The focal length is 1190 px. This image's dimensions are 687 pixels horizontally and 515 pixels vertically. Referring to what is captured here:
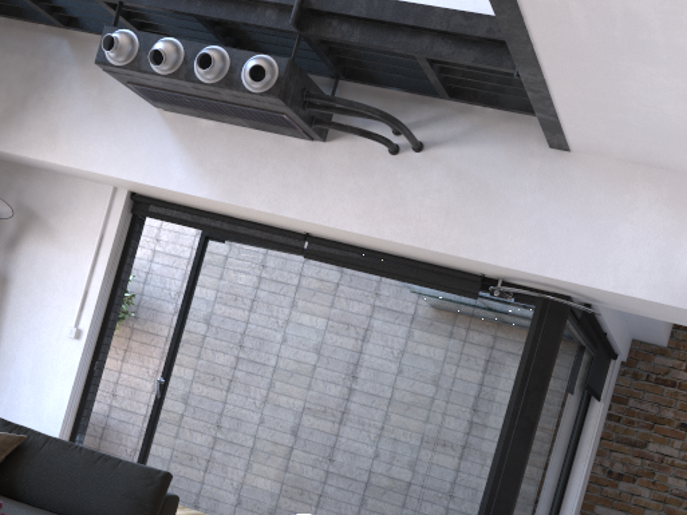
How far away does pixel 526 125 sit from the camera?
19.3 ft

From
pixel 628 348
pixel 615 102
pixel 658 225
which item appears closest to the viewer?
pixel 615 102

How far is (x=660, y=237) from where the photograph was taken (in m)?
5.61

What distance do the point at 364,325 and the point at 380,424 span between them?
59cm

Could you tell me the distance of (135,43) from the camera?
5.75 m

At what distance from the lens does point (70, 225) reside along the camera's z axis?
6.95 m

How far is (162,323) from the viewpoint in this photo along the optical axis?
10.2 m

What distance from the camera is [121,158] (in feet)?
21.3

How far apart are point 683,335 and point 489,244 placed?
3.70 metres

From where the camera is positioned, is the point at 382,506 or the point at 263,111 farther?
the point at 382,506

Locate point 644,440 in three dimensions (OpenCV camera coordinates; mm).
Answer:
(2260, 1378, 8912)

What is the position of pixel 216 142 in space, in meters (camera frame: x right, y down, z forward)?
(-0.67, -0.61, 6.34)

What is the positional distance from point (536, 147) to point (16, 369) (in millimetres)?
3250

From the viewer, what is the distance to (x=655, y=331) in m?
8.21

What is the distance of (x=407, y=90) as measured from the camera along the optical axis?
6.04 metres

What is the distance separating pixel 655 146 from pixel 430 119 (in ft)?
3.89

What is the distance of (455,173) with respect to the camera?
5.94 m

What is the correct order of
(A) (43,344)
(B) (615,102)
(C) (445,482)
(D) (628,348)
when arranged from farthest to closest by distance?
(D) (628,348)
(A) (43,344)
(C) (445,482)
(B) (615,102)

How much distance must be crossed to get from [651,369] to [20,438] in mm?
5198

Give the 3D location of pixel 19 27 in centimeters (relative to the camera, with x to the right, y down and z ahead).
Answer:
(-184, -130, 681)

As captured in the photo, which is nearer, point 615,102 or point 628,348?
point 615,102

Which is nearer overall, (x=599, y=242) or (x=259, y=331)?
(x=599, y=242)

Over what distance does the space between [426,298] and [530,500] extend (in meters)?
1.44
